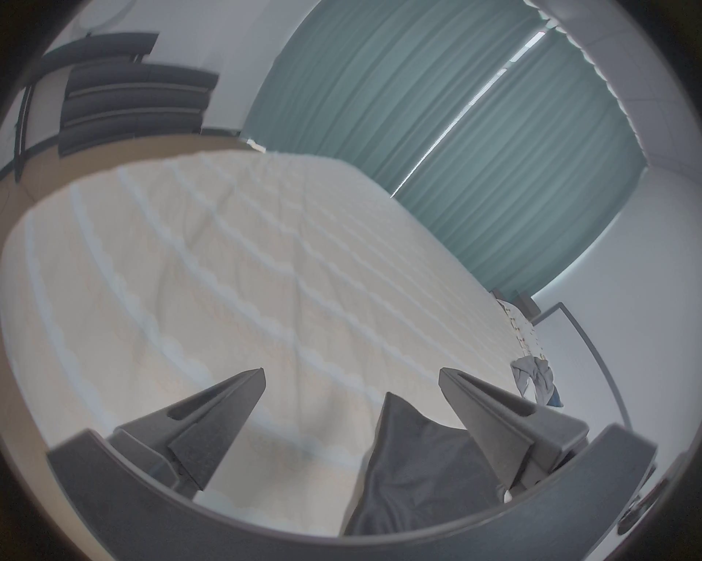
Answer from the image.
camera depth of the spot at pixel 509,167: 1041 mm
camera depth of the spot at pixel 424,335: 334 mm
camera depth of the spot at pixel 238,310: 162 mm
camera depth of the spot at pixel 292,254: 258 mm
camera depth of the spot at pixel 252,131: 1461 mm
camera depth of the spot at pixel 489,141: 1006 mm
